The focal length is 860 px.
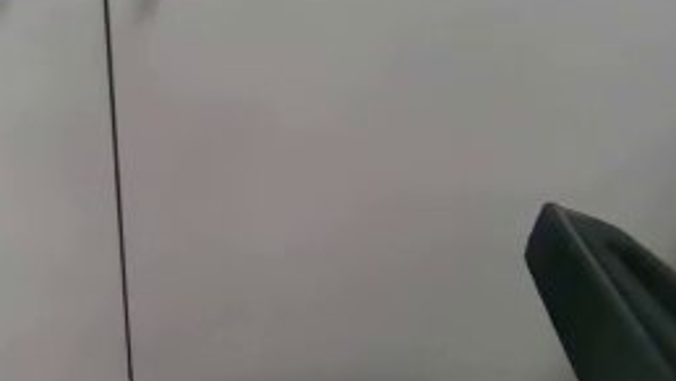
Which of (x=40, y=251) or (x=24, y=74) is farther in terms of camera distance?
(x=40, y=251)

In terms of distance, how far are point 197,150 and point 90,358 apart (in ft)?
0.738

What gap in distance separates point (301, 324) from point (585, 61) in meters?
0.273

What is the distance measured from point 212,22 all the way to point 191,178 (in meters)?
0.114

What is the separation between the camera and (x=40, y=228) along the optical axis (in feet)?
1.865

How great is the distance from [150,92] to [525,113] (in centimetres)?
23.3

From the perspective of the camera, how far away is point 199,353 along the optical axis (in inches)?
26.57

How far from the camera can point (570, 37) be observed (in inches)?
21.18

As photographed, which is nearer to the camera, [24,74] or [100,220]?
[24,74]

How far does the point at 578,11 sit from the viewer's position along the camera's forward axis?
1.731 feet

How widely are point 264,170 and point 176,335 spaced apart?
17.4 cm

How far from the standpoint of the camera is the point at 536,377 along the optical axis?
742 mm

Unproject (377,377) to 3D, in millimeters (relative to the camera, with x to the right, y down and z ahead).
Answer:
(31, 156, 720)

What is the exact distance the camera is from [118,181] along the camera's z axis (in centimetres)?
55.6

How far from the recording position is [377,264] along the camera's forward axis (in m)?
0.635

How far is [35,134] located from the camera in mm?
521

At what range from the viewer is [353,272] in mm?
638

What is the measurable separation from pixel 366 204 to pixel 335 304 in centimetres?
9.8

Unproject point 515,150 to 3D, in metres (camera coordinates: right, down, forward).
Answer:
(0.109, -0.024, 0.585)

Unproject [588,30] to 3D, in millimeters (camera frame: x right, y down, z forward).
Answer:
(138, -90, 538)
